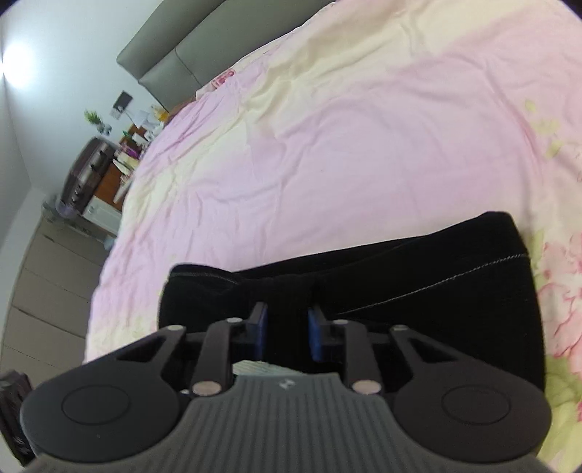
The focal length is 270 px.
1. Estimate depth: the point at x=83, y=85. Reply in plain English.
From the lens, the point at x=83, y=85 is about 116.9 cm away.
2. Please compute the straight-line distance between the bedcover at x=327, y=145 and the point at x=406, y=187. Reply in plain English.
As the crow flies, the bedcover at x=327, y=145 to the point at x=406, y=187 is 13.7 cm.
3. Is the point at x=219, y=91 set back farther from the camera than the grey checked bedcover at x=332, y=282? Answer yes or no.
This image doesn't seem to have a grey checked bedcover in it.
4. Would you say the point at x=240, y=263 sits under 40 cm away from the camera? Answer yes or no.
yes
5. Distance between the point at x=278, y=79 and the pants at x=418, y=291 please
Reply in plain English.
Measured in 3D, the distance from the point at x=278, y=79 to the pants at x=418, y=291 is 47.9 cm.
